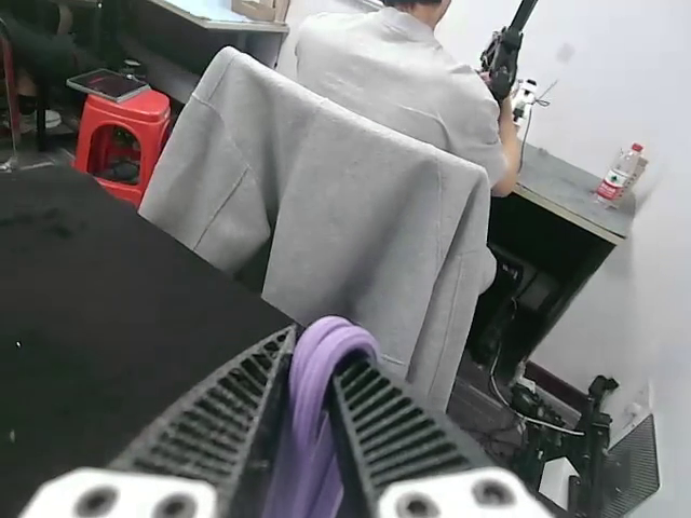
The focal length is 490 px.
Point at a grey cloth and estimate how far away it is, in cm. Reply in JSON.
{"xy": [373, 215], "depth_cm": 76.5}
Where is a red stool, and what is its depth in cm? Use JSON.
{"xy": [143, 116], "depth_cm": 168.8}
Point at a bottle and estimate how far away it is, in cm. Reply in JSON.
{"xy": [620, 175], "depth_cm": 174.0}
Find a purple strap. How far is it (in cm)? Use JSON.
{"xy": [306, 490], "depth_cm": 11.8}
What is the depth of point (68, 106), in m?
2.091
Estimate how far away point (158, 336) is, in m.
0.562
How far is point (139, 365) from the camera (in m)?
0.523
